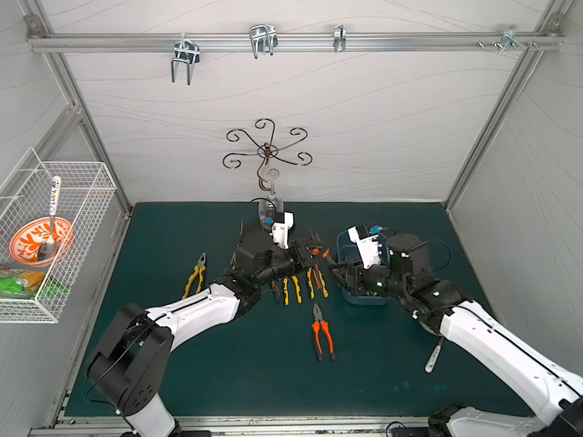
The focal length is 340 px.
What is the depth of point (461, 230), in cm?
124.1
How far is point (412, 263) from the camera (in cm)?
59.0
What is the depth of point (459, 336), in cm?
53.7
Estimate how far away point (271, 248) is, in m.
0.655
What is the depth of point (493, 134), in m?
1.030
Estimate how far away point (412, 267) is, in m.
0.591
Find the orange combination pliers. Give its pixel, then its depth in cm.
(318, 323), 93.1 cm
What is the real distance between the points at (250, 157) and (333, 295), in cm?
46.0
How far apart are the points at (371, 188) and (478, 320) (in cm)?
77.5
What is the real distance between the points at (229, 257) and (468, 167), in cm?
84.0
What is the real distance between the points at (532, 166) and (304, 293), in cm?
69.4
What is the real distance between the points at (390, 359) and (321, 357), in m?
0.180
